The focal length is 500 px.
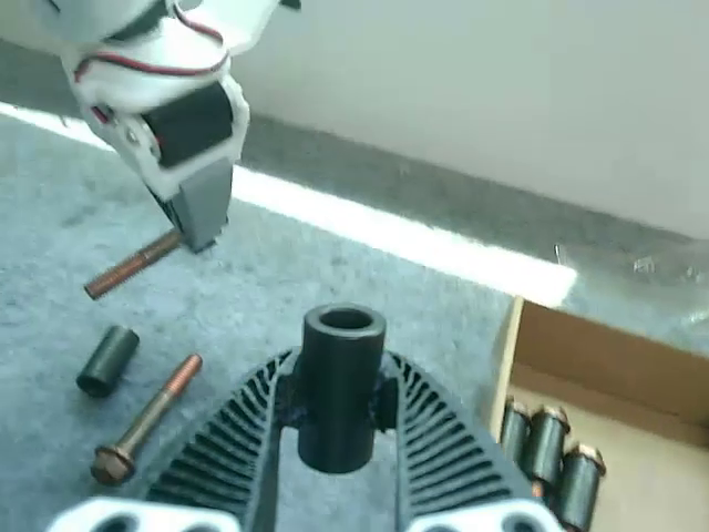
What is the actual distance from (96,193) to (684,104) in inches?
18.05

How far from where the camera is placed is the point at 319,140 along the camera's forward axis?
49.3 centimetres

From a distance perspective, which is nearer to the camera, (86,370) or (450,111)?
(86,370)

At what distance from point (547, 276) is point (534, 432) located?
15.4 cm

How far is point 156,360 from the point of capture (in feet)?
0.914

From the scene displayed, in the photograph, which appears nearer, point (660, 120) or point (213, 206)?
point (213, 206)

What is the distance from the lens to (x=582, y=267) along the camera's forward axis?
39.4 centimetres

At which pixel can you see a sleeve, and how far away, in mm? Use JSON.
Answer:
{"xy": [341, 410], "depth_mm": 114}

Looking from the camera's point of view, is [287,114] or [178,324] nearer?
[178,324]

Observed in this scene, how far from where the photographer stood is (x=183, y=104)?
0.543 feet

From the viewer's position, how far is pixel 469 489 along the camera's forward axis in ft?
0.271

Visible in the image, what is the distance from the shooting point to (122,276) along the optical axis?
0.703ft

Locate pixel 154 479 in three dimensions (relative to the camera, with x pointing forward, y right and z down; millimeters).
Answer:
(81, -34, 34)

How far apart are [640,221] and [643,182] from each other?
0.128 feet

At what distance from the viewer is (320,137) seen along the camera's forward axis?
1.632 feet

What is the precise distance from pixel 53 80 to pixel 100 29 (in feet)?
1.493

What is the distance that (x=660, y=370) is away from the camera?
27.9 cm

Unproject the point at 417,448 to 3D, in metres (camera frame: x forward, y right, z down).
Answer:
(0.091, 0.009, 0.033)
